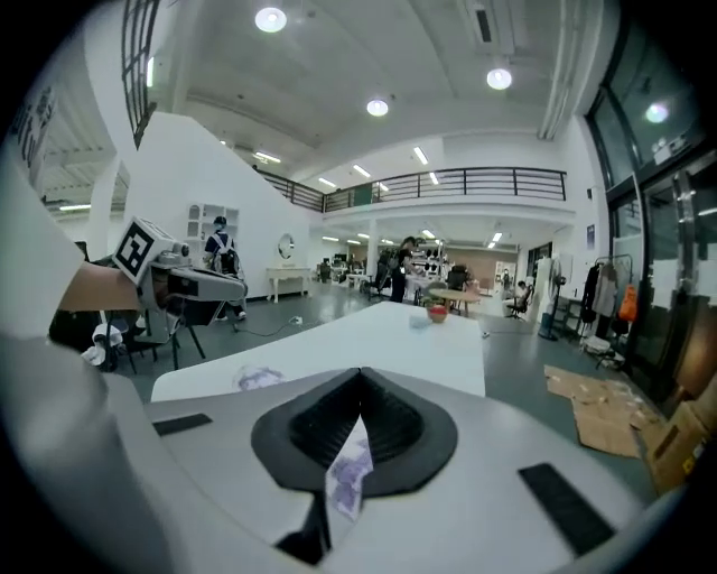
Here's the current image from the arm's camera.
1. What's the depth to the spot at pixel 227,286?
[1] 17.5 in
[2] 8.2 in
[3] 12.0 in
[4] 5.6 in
2
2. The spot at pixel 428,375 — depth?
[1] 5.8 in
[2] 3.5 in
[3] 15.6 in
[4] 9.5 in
3
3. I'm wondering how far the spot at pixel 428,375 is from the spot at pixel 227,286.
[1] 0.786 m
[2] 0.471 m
2
